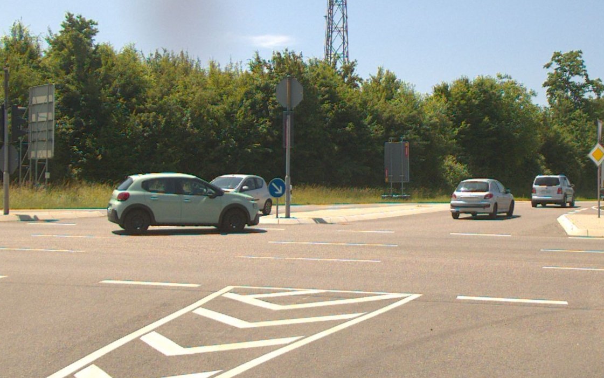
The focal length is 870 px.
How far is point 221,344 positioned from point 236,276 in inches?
226

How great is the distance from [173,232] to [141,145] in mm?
34698

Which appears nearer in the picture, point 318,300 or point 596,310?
point 596,310

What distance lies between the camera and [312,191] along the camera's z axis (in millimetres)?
55666

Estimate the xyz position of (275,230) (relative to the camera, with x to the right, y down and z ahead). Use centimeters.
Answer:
(-72, 108, 2379)

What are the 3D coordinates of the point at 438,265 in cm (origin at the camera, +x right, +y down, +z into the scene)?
(249, 132, 1580)

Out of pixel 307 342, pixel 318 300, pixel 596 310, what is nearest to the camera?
pixel 307 342

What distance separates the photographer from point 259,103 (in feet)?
203

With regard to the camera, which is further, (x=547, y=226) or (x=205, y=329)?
(x=547, y=226)

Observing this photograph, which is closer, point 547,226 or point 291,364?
point 291,364

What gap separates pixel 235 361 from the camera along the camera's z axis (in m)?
7.50

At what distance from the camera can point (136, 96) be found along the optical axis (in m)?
59.0

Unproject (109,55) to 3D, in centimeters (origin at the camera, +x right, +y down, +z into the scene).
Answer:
(-1348, -892, 6149)

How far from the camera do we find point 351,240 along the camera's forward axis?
21.0m

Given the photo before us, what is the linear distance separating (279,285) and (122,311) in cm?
323

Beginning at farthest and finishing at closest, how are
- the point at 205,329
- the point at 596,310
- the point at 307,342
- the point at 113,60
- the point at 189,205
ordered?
the point at 113,60, the point at 189,205, the point at 596,310, the point at 205,329, the point at 307,342

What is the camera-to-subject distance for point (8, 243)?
64.8 feet

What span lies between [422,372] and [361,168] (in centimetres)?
5880

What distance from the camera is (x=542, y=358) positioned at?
7.79 metres

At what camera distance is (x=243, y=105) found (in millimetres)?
60172

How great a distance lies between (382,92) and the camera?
251 feet

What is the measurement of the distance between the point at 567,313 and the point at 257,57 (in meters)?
61.6

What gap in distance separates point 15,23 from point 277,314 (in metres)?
53.4
